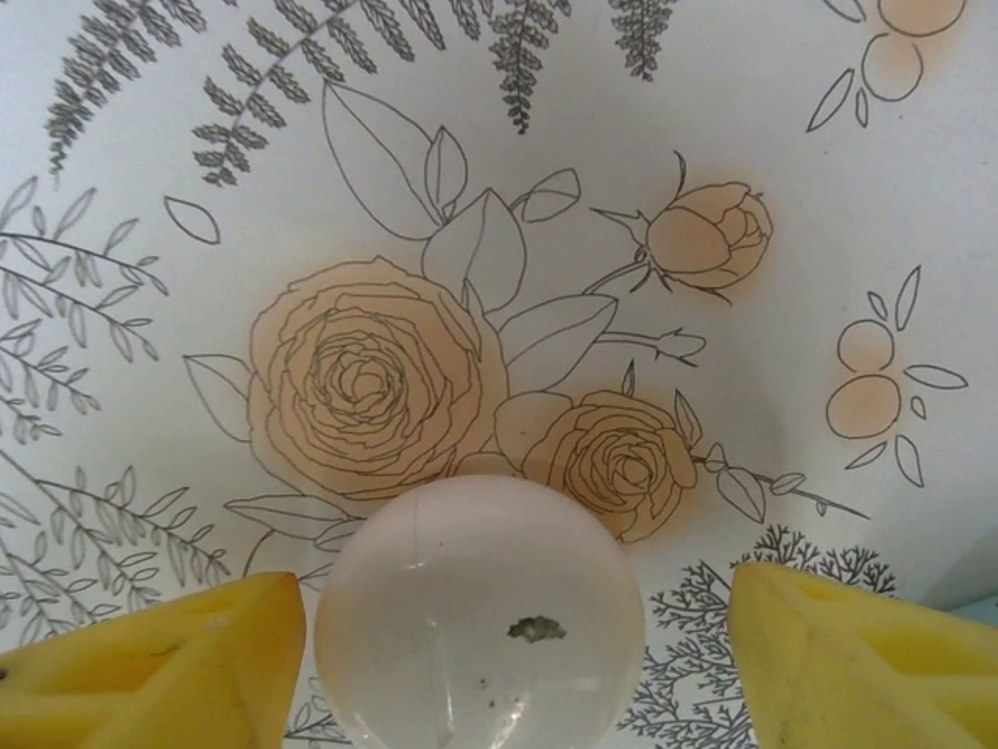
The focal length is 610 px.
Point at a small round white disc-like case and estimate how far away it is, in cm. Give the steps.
Location: (481, 614)
Edges: (318, 612), (643, 612)
Size in the image = 643 - 318 = 325 px
True size ≈ 4.7 cm
Depth = focal length · true size / size in the image = 610 · 4.7 / 325 = 8.8 cm
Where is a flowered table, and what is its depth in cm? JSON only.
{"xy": [749, 189], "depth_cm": 9.2}
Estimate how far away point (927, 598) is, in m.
0.11
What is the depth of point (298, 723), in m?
0.11
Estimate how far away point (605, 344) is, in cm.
9.6
